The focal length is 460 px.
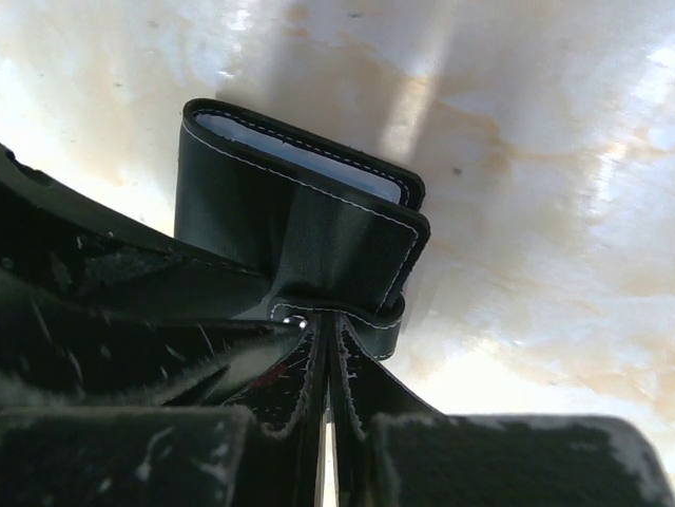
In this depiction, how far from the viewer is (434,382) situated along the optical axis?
16.9cm

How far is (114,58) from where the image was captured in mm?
141

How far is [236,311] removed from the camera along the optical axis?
0.486 ft

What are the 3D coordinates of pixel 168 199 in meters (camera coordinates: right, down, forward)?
(-0.061, -0.020, 0.166)

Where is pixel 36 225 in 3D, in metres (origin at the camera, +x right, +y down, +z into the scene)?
(-0.054, -0.005, 0.082)

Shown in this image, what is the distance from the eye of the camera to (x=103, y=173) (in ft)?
0.558

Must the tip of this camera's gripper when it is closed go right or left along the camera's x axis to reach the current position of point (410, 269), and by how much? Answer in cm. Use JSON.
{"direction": "right", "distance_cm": 2.4}

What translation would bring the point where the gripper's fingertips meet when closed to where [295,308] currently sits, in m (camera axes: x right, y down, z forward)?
(-0.011, -0.003, 0.000)

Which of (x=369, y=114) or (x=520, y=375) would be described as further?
(x=520, y=375)

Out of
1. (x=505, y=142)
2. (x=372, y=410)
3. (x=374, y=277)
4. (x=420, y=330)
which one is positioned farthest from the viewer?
(x=420, y=330)

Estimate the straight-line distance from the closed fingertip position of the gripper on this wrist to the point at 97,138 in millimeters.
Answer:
104

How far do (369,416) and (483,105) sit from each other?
0.080 meters

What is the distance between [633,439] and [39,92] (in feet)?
0.630

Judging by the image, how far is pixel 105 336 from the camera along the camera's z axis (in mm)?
73

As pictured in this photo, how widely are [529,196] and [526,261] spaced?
0.066 ft

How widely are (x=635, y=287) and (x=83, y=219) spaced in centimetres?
13.8

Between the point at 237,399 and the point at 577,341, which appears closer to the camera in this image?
the point at 237,399

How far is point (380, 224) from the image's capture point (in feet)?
0.412

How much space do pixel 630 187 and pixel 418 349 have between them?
0.277ft

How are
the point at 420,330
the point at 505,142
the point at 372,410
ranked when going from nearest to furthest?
the point at 372,410, the point at 505,142, the point at 420,330

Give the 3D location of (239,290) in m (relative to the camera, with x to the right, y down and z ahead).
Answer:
(-0.030, 0.012, 0.143)

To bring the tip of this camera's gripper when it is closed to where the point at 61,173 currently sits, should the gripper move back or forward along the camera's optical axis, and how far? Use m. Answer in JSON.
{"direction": "forward", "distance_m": 0.029}

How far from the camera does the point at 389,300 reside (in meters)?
0.139

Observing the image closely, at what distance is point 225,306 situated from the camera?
0.143 m

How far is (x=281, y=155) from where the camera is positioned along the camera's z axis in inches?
5.27
